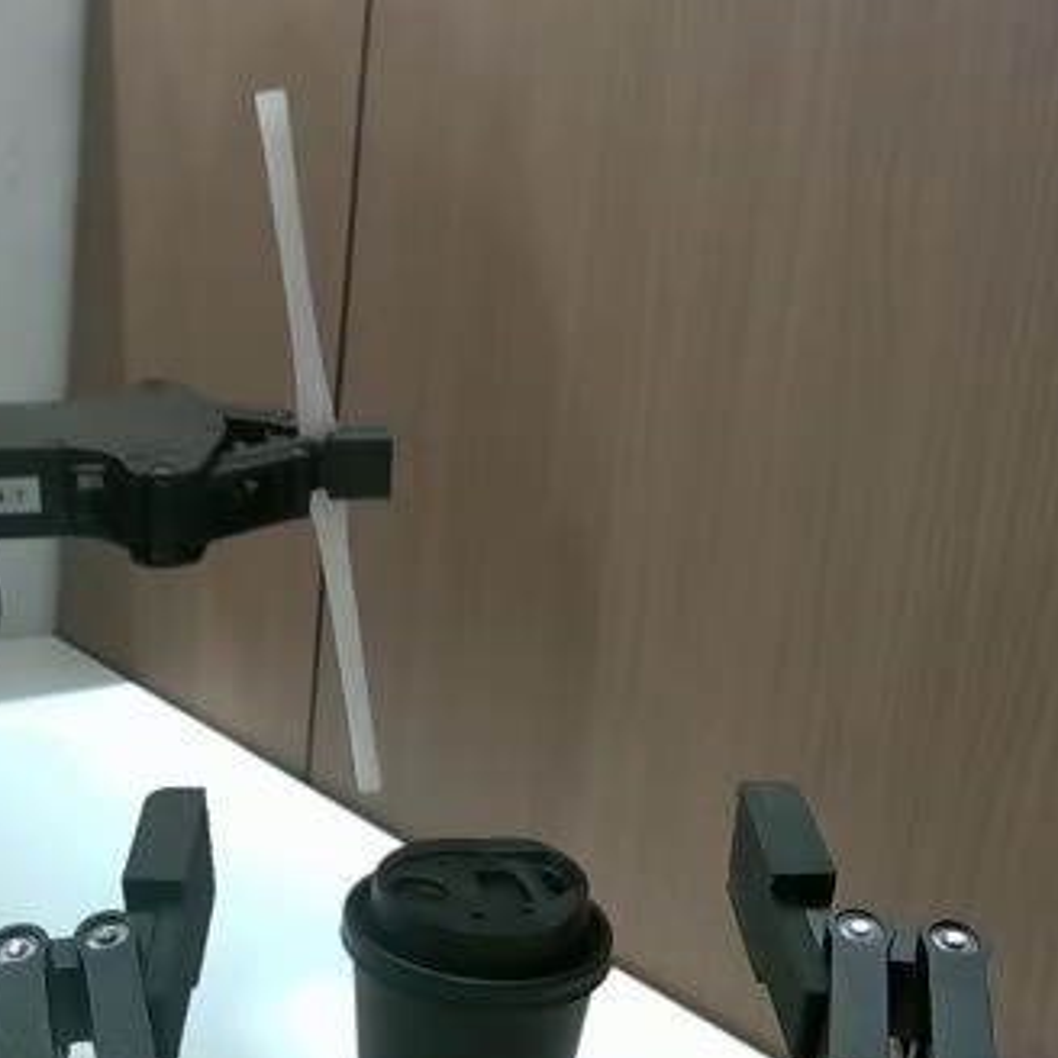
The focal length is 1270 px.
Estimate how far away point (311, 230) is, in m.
0.746
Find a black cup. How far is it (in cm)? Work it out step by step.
Pixel: (475, 940)
Edge pixels: (357, 964), (608, 958)
Size in the image = √((608 − 357)² + (964 − 958)²) = 251 px
Real size ≈ 7.9 cm
Depth = focal length × real size ÷ size in the image = 1270 × 7.9 ÷ 251 = 40.0 cm
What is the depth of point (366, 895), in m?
0.422
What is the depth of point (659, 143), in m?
0.548
